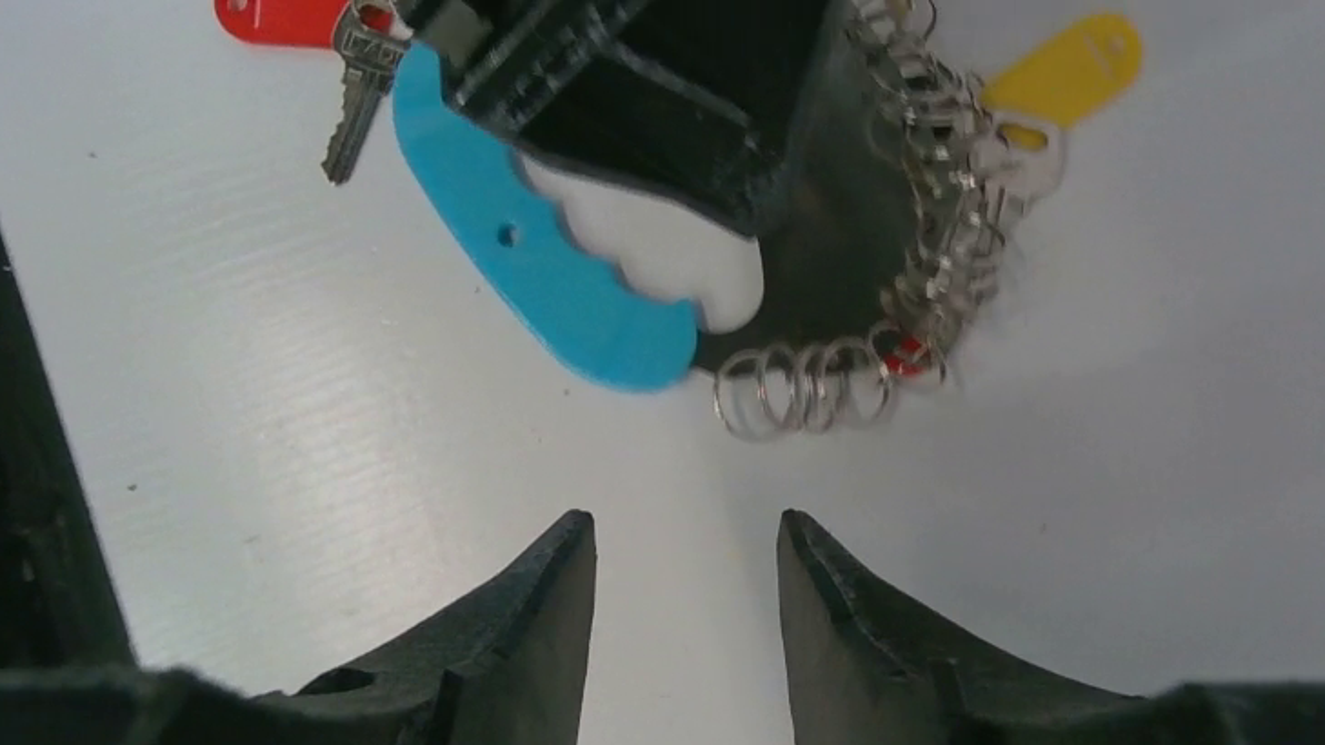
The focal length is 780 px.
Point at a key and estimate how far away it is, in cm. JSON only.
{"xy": [368, 49], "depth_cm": 21.5}
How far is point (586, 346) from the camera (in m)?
0.207
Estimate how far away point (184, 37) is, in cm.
22.0
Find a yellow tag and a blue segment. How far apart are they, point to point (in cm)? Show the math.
Yellow tag: pixel (1064, 82), depth ≈ 21.2 cm
Blue segment: pixel (620, 337), depth ≈ 20.7 cm
Difference in the image plane ≈ 14.0 cm
Depth difference = 21.2 − 20.7 = 0.5 cm
Distance = √(difference in the image plane² + depth difference²) = √(14.0² + 0.5²) = 14.0 cm
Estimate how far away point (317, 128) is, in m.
0.217
